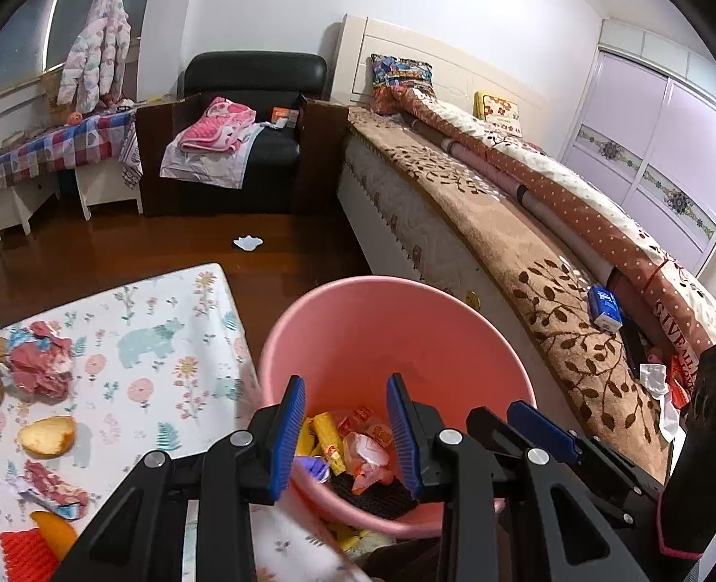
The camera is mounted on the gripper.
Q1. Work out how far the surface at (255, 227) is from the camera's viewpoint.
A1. approximately 1208mm

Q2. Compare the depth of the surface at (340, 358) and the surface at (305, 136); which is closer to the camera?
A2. the surface at (340, 358)

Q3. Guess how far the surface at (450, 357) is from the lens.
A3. approximately 305mm

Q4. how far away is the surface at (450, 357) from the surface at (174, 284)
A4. approximately 295mm

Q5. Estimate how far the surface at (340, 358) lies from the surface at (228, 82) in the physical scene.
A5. approximately 1625mm

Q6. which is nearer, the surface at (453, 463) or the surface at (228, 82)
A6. the surface at (453, 463)

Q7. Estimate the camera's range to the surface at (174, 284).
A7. approximately 249mm

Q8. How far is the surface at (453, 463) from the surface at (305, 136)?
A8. approximately 1257mm

